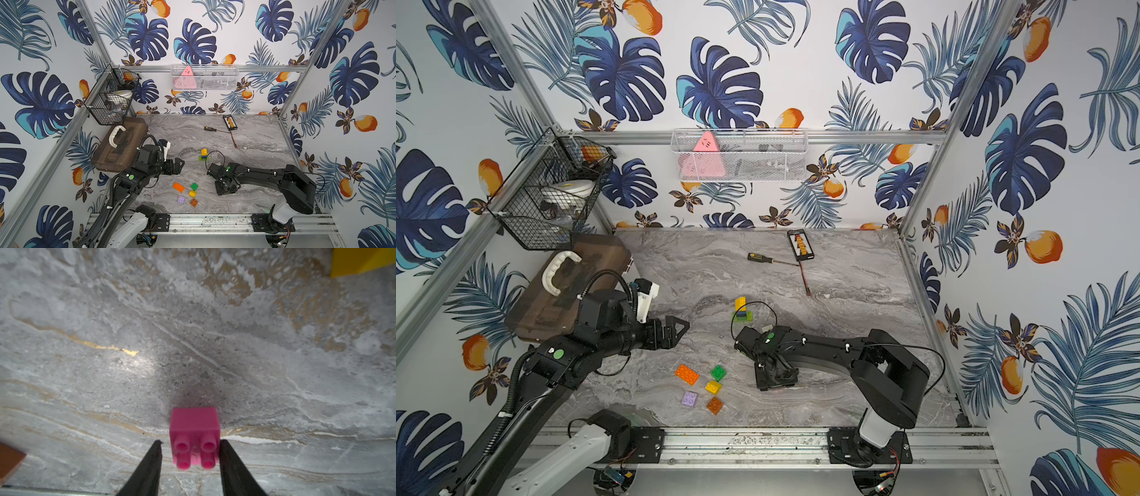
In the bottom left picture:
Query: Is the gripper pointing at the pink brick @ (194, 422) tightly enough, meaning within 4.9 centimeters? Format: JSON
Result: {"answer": true}
